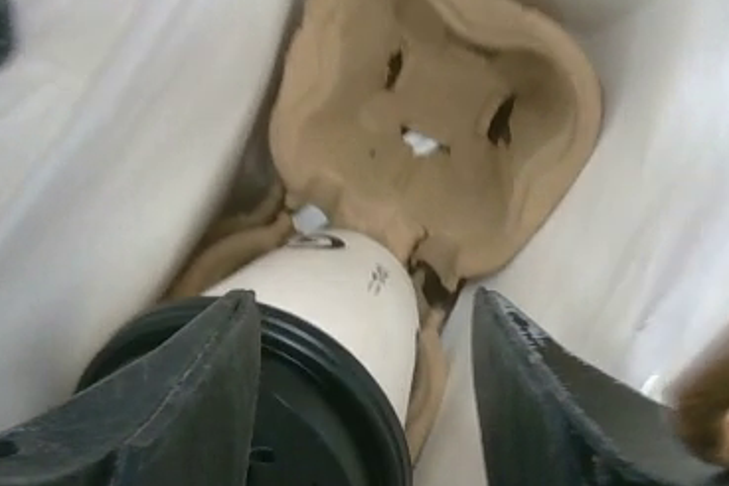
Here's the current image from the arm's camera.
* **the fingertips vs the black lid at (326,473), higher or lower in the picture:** Higher.
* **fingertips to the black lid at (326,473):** 0.048 m.
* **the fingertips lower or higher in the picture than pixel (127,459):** Higher.
